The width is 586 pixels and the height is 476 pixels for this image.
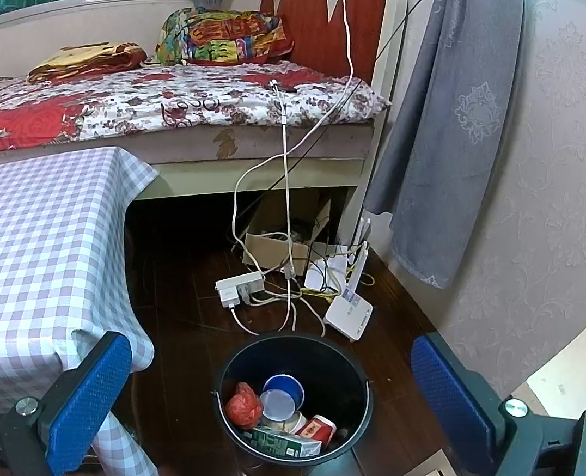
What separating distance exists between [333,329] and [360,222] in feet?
1.225

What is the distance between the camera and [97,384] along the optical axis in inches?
3.15

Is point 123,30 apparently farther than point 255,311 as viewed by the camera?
Yes

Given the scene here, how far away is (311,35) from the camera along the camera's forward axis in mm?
1186

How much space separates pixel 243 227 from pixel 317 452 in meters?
0.834

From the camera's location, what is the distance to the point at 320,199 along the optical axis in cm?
114.3

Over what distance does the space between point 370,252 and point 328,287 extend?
0.218 meters

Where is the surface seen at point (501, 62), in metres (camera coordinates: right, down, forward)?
(0.346, -0.283, 0.414)

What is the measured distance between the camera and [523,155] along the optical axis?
0.535 m

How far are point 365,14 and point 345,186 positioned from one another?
558 millimetres

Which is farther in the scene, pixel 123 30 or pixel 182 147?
pixel 123 30

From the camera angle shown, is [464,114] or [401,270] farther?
[401,270]

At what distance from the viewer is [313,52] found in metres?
1.176

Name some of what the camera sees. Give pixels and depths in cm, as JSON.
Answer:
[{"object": "red bag", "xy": [244, 411], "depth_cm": 47.9}, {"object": "black bucket", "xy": [294, 355], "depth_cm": 58.2}, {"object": "blue-rimmed cup", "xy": [284, 399], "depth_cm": 55.5}, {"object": "green carton", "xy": [284, 444], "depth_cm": 44.8}, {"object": "bed", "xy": [115, 108], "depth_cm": 65.2}]

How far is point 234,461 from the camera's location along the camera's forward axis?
0.558 m

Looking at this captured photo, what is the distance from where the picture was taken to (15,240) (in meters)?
0.351

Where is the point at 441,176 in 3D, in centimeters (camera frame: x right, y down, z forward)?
(26.4, -10.8, 54.4)

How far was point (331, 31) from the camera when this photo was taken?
1.046 meters
